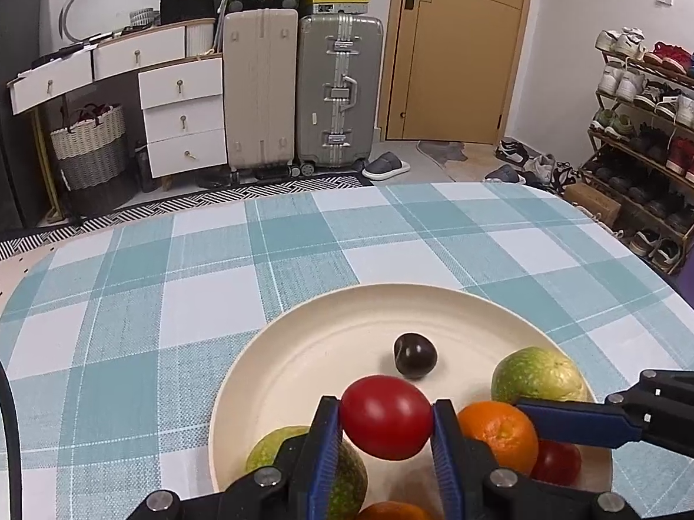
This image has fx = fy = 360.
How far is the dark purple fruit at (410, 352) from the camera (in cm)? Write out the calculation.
Real size ≈ 3.1 cm
Edge pixels: (396, 338), (430, 372)
Size in the image = √((430 - 396)² + (372 - 338)²) = 48 px
Distance = focal length · real size / size in the image = 360 · 3.1 / 48 = 23.2 cm
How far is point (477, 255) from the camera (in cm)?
37.4
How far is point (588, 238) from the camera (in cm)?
45.4
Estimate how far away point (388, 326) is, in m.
0.27
